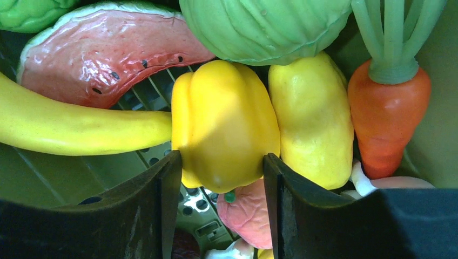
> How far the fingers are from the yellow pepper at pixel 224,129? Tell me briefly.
2.2 cm from the fingertips.
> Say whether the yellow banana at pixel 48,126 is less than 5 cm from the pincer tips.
no
